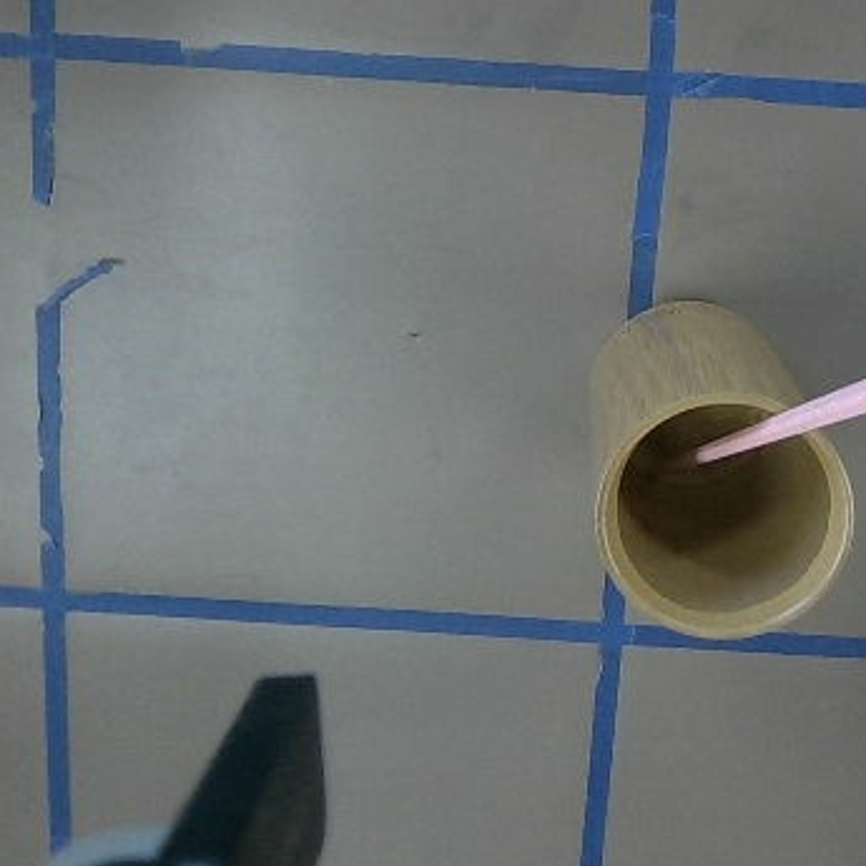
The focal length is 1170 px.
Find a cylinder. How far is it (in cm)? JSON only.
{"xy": [724, 548], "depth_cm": 42.9}
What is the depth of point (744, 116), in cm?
46.8
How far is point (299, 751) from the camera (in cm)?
13.4
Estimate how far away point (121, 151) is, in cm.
47.1
